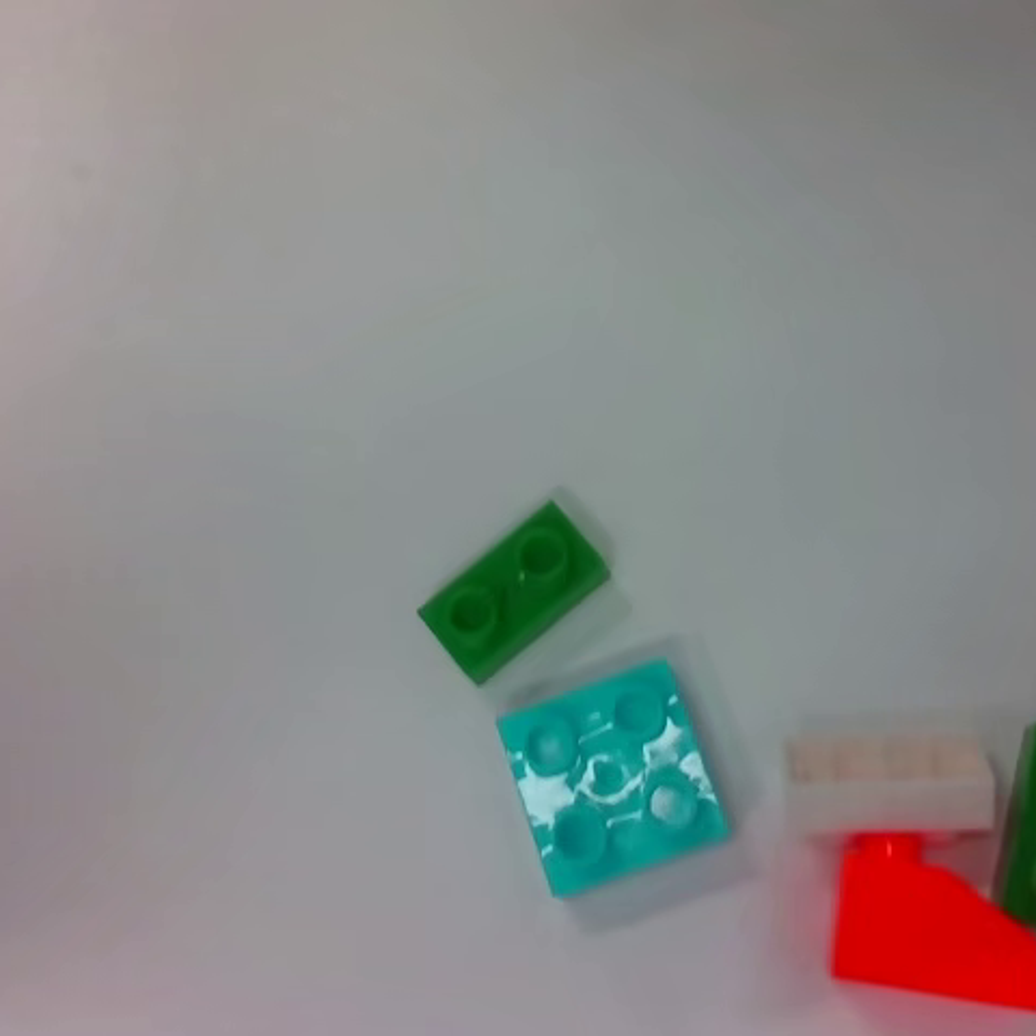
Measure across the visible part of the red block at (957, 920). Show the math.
Physical size ≈ 3.0 cm
Edge pixels: (836, 900), (1034, 934)
Size in pixels = √((1034 - 836)² + (934 - 900)²) = 201 px
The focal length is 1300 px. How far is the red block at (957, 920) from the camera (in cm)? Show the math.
Distance = focal length × physical size / size in pixels = 1300 × 3.0 / 201 = 19.4 cm
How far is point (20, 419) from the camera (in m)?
0.257
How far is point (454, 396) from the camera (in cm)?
24.7
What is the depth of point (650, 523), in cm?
23.6
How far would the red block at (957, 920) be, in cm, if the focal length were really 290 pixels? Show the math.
Distance = focal length × physical size / size in pixels = 290 × 3.0 / 201 = 4.3 cm
